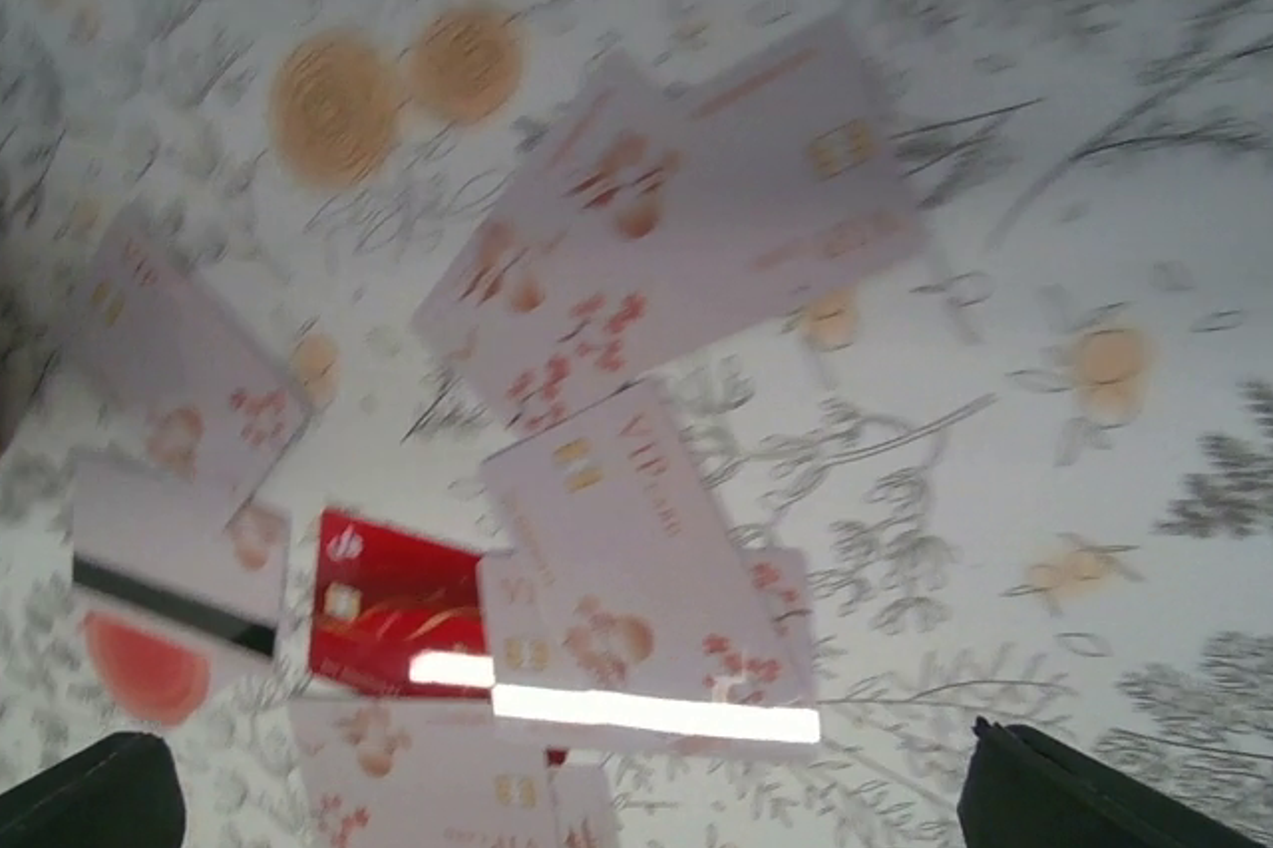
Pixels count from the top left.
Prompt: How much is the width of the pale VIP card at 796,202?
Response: 5.4 cm

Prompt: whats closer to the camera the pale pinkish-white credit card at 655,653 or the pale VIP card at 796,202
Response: the pale VIP card

